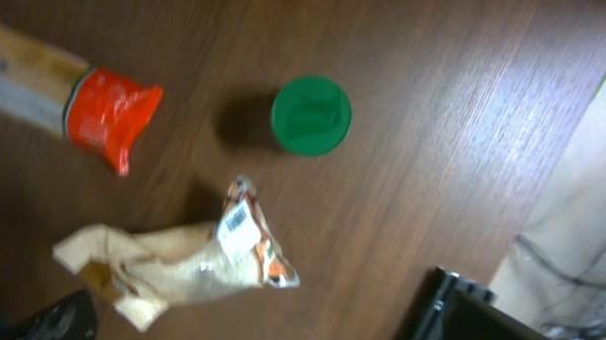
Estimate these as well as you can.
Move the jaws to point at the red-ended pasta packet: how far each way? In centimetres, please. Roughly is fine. Left: 16 cm; up: 0 cm
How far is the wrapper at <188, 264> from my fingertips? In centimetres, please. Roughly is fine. Around 22 cm
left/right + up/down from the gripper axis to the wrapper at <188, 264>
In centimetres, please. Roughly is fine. Left: 8 cm; down: 12 cm
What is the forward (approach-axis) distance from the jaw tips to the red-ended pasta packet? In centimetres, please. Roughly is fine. Around 26 cm
